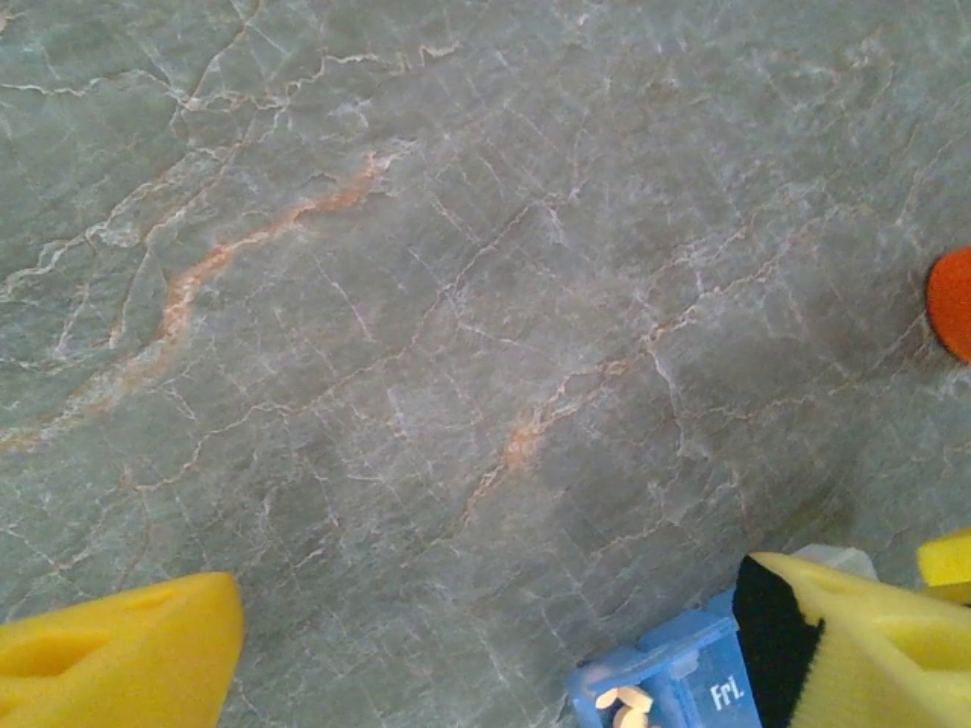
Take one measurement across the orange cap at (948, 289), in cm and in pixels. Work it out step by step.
Physical span ≈ 4.2 cm
Endpoints: (948, 254), (948, 348)
Span in the image = 348 - 254 = 94 px
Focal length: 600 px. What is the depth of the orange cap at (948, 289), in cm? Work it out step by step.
Distance from the camera = focal length * physical span / span in the image = 600 * 4.2 / 94 = 26.8 cm
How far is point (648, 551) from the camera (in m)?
0.206
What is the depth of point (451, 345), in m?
0.197
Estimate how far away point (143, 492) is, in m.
0.165
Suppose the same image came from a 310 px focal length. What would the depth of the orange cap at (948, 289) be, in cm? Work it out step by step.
Distance from the camera = focal length * physical span / span in the image = 310 * 4.2 / 94 = 13.9 cm
